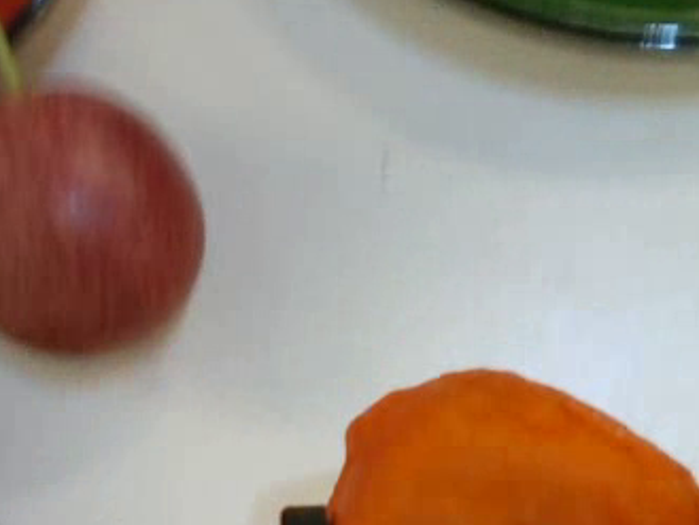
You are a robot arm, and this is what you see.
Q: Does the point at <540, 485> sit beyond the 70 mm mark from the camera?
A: yes
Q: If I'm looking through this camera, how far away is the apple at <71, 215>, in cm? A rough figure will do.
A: 28 cm
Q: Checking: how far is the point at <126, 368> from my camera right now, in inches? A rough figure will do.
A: 13 in
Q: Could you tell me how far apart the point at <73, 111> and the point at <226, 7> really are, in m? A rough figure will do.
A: 0.07 m
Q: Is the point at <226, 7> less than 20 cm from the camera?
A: no
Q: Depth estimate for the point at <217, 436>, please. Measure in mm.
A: 320 mm
